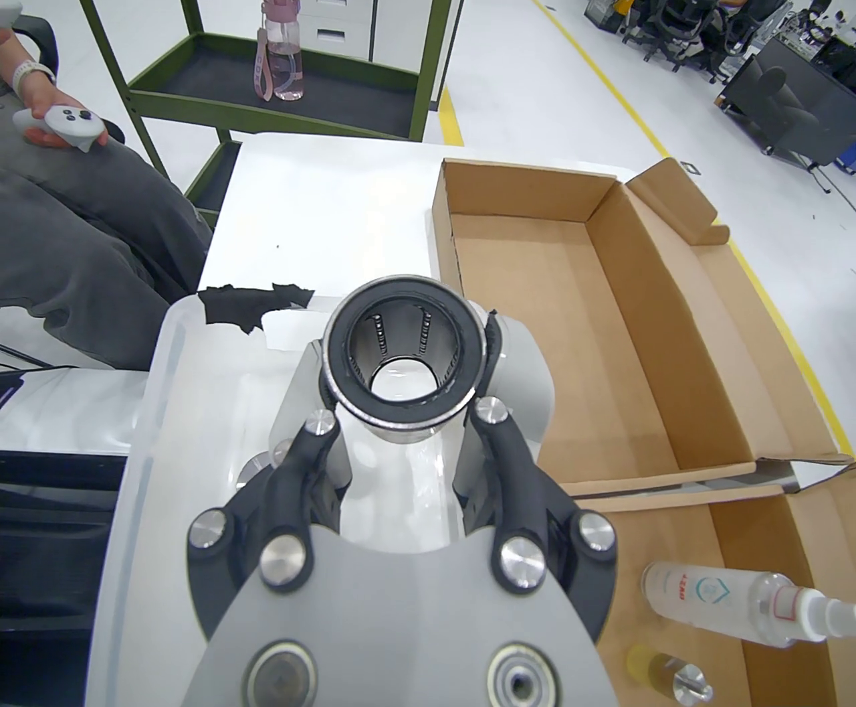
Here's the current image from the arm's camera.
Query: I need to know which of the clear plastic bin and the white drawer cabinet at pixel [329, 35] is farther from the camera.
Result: The white drawer cabinet is deeper.
